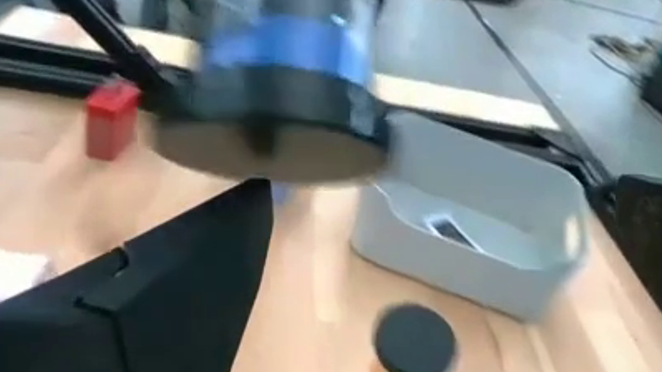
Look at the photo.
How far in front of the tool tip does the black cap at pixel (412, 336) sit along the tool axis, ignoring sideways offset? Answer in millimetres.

The forward offset of the black cap at pixel (412, 336) from the gripper's fingertips along the gripper's pointing direction is 130 millimetres.

